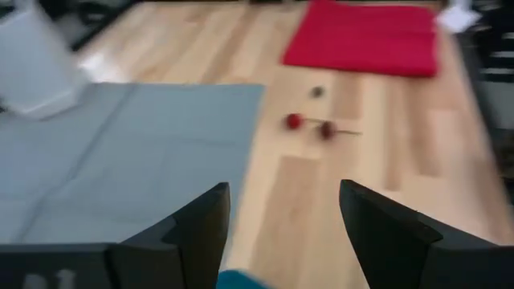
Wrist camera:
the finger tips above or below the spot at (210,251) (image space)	above
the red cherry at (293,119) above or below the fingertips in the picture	above
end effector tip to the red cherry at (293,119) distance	23.8 centimetres
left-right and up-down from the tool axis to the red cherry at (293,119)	right by 3.3 centimetres, then down by 2.6 centimetres
